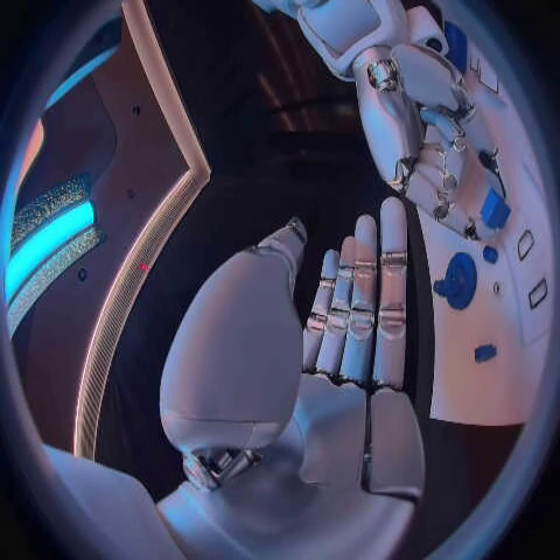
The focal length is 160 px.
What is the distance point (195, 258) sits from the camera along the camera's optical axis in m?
0.920

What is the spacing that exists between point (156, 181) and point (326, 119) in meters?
1.381

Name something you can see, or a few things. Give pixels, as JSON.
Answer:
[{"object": "small blue peg", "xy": [484, 351]}]

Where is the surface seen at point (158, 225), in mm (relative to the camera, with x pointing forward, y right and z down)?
(1018, -1038, -360)

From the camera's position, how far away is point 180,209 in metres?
1.159

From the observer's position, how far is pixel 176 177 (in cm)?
107.7

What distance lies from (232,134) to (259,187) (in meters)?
0.629

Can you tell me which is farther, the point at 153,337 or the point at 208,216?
the point at 208,216

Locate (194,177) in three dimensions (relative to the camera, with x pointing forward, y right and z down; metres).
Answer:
(1.213, -0.841, -0.769)

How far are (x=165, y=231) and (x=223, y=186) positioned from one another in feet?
1.943

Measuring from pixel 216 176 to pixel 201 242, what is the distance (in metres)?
0.711

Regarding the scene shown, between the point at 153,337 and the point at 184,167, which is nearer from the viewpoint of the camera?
the point at 153,337

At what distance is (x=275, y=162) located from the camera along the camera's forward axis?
1132mm

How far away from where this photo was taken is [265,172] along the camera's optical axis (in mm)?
1108

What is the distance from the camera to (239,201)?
1.038 meters

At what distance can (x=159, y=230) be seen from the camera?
103.3 centimetres

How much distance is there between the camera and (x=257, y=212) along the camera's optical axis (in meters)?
0.934
